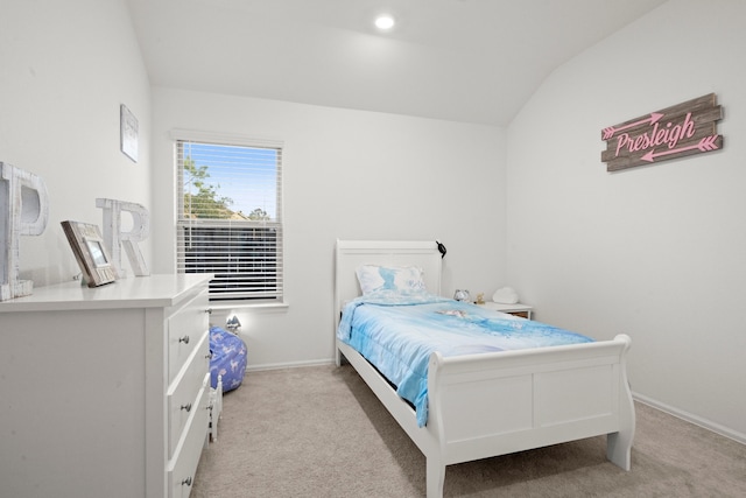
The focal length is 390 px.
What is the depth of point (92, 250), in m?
1.395
